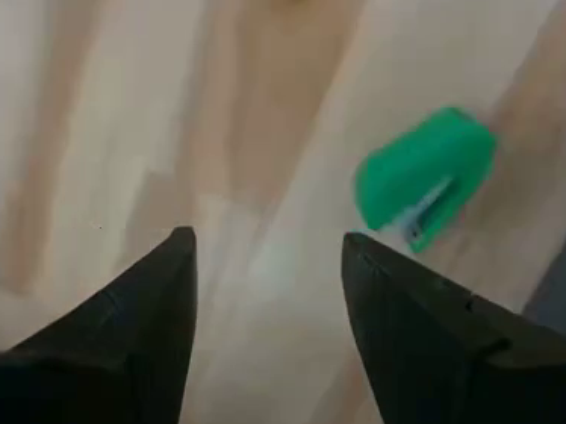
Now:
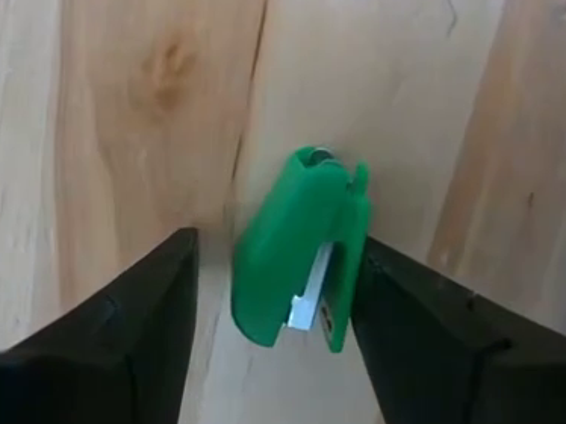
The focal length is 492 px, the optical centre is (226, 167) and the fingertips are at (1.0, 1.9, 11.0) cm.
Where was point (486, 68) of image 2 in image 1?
[551, 15]
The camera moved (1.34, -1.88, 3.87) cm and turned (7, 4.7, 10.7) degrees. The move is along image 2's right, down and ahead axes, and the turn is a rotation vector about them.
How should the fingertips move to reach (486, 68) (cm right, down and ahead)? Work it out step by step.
In image 1: (551, 15)
Lens distortion: small, but the parallax is too slight for a reliable depth
Depth ≈ 10.7 cm
Right of the camera = (x - centre x) · depth / focal length = (486 - 226) · 10.7 / 492 = 5.7 cm
Down from the camera = (y - centre y) · depth / focal length = (68 - 167) · 10.7 / 492 = -2.2 cm
Offset = (right, down, depth) - fingertips = (5.7, -2.2, 10.7) - (1.0, 1.9, 11.0) = (4.7, -4.1, -0.3) cm
Would the fingertips close on that exact spot? no
